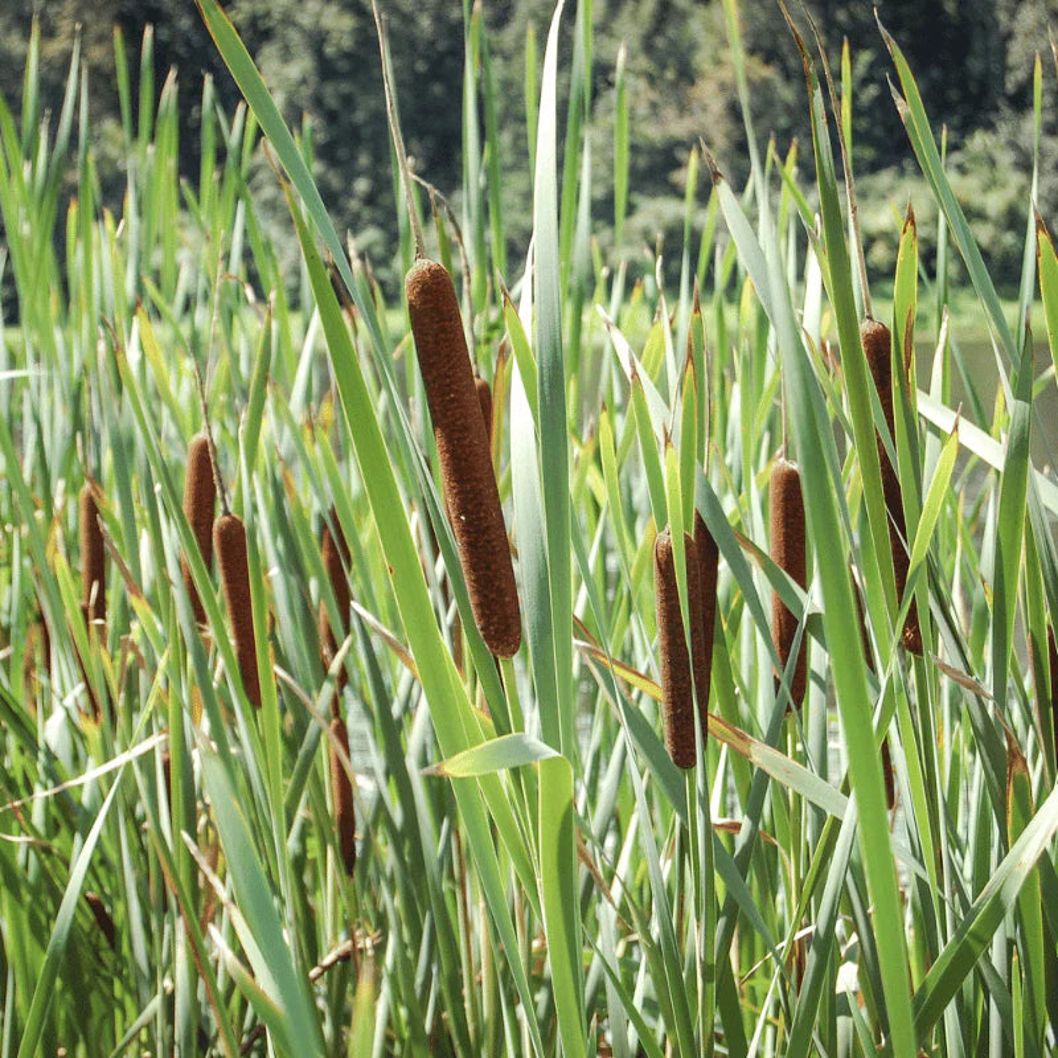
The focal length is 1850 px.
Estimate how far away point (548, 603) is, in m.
0.78
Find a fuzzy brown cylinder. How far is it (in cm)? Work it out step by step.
Position in the image: (464, 458)
Edge pixels: (421, 259), (508, 656)
Size in the image = sqrt((508 - 421)^2 + (656 - 259)^2) = 406 px
True size ≈ 16.8 cm
Depth = focal length * true size / size in the image = 1850 * 16.8 / 406 = 76.6 cm
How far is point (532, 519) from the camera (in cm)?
79.9
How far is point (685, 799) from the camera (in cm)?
86.1
